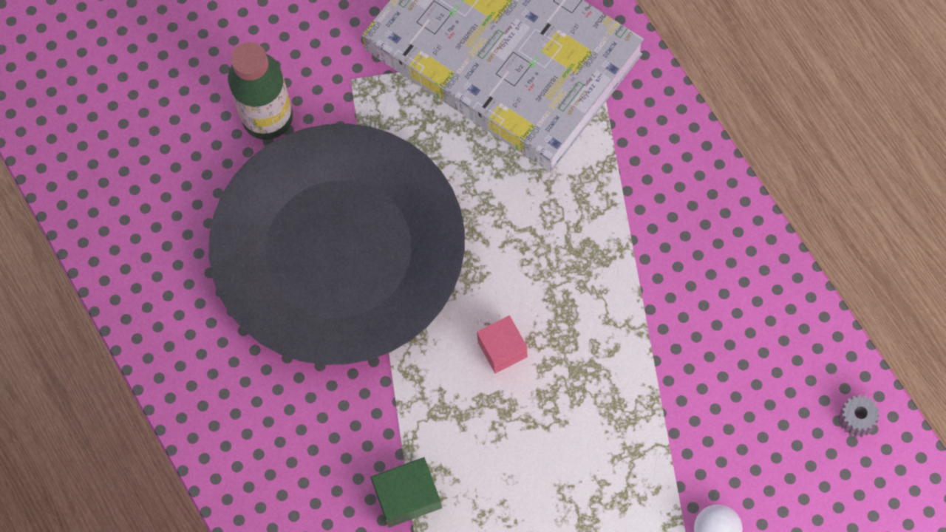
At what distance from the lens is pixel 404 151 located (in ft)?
6.035

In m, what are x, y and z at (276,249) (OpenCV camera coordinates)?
(-0.174, -0.015, 1.828)

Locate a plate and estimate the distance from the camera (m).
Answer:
[336,244], 1.828 m

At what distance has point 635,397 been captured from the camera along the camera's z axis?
1777 mm

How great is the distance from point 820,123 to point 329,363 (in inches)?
41.06

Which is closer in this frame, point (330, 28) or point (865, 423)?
point (865, 423)

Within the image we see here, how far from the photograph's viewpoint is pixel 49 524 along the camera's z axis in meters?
2.473

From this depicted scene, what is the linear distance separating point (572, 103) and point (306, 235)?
26.4 centimetres

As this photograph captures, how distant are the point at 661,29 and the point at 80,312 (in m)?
0.821

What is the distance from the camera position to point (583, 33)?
185.8cm

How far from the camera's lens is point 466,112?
1.859m

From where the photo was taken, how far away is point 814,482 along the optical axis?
174.8 cm

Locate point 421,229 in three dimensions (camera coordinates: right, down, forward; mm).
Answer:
(-45, -32, 1826)

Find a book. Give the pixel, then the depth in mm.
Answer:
(510, 63), 1850 mm

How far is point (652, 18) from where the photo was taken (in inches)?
105.03

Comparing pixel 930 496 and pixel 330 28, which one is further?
pixel 330 28

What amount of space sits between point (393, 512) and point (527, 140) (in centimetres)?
35.2

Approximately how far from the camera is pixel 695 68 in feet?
8.670
